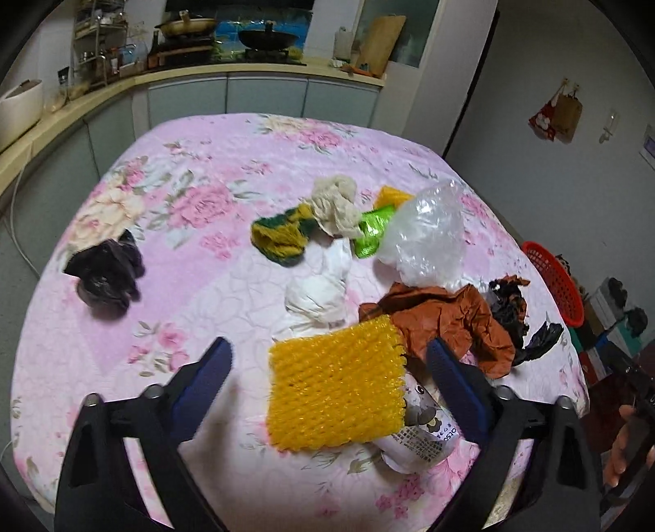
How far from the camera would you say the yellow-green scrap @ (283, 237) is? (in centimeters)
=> It's roughly 20 cm from the lens.
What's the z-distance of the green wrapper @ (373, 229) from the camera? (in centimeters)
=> About 24 cm from the camera.
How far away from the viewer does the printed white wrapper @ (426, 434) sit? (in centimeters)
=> 10 cm.
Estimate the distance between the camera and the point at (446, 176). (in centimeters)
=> The camera is 43 cm from the point at (446, 176).
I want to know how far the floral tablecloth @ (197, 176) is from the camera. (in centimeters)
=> 27 cm or so.
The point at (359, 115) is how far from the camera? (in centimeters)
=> 112 cm from the camera.
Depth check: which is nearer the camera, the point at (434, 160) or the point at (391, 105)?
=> It's the point at (434, 160).
